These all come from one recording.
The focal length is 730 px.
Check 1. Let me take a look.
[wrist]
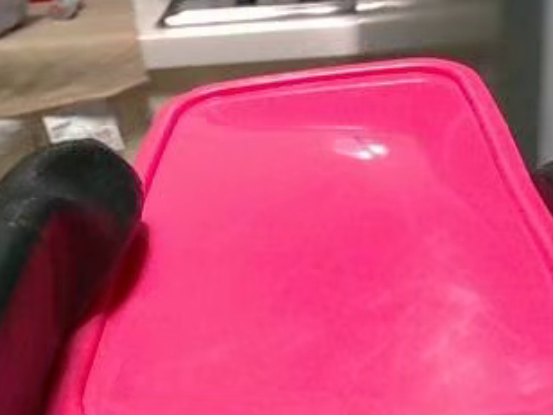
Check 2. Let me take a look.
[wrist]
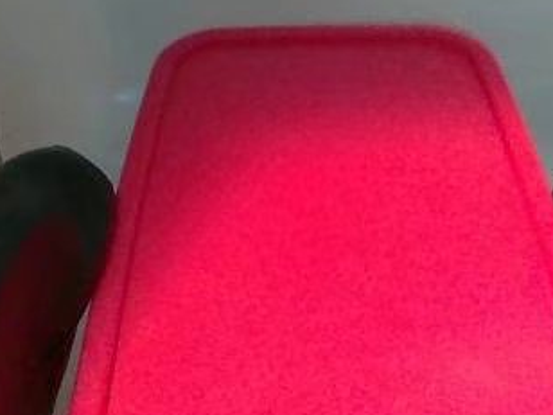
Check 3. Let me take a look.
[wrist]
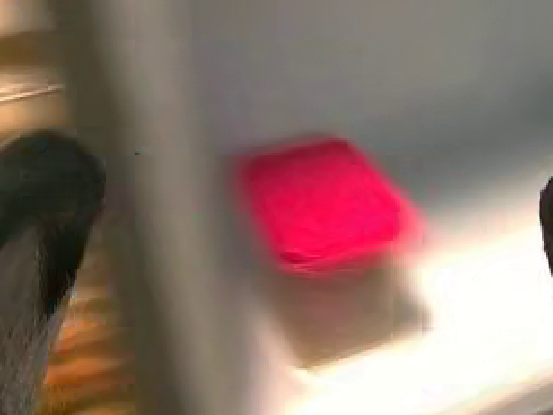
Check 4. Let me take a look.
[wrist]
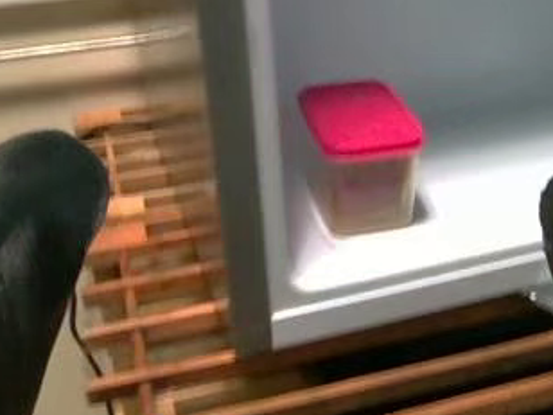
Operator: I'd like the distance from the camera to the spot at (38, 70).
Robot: 74 centimetres
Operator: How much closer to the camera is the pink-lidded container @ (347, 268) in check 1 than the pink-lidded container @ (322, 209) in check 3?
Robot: 22 centimetres
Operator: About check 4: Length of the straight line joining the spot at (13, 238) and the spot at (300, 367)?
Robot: 37 centimetres
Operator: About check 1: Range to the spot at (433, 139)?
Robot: 11 centimetres
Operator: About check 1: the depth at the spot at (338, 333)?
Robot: 8 centimetres
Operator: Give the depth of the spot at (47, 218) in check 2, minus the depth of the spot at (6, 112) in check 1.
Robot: -69 centimetres
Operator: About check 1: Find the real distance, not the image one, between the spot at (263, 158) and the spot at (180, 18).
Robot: 73 centimetres
